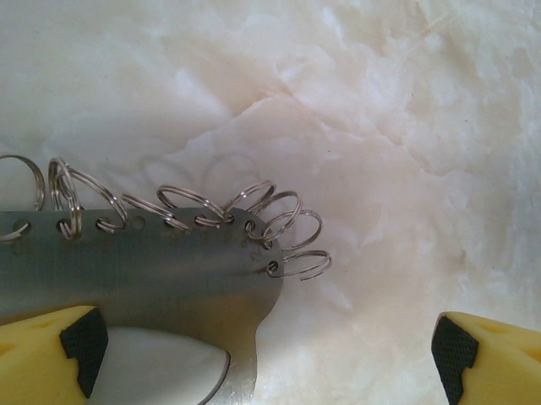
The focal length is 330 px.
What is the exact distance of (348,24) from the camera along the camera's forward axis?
0.551 ft

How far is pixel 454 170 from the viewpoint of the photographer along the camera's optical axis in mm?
188

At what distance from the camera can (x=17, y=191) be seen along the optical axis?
0.09 m

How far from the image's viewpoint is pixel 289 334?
12.3 centimetres

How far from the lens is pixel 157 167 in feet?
0.37

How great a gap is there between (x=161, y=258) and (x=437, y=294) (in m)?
0.14

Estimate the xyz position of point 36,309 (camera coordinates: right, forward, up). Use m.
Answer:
(-0.063, 0.090, -0.029)

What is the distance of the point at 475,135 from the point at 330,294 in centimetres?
14.8

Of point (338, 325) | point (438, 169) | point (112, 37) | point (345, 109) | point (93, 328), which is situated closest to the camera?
point (93, 328)

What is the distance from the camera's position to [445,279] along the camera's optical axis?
6.62 inches

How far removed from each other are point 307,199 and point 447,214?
3.57 inches

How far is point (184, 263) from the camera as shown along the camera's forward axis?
110 millimetres

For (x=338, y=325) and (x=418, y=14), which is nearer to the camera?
(x=338, y=325)

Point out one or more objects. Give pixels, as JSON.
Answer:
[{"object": "keyring", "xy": [174, 224]}]

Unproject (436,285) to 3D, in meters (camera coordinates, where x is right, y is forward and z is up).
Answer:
(0.086, 0.164, -0.040)

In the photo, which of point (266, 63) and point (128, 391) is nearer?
point (128, 391)

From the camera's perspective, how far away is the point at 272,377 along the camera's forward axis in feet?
0.39

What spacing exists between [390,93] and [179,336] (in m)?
0.15
